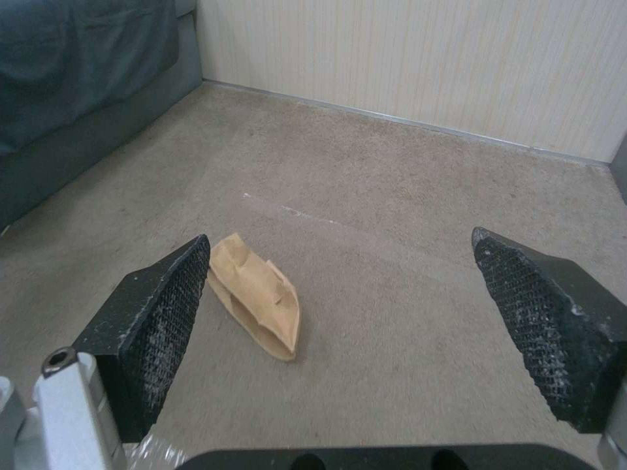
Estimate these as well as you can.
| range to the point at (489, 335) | 50.1 cm |
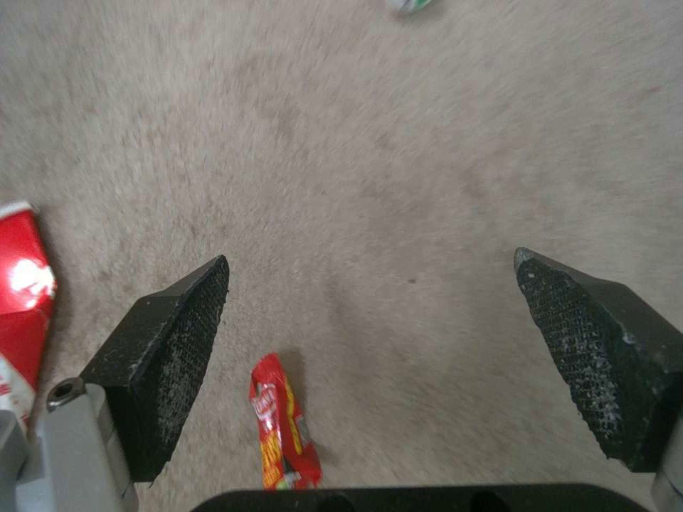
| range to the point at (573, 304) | 9.7 cm |
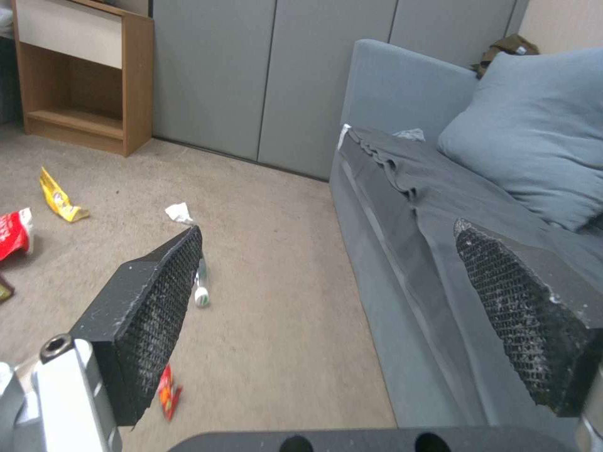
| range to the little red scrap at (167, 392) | 48.6 cm |
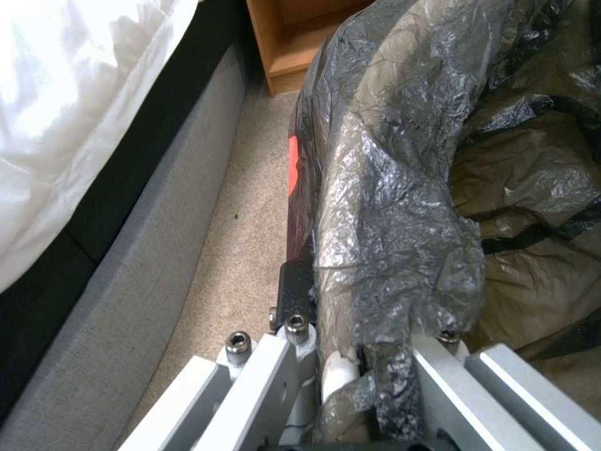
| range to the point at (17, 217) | 34.3 cm |
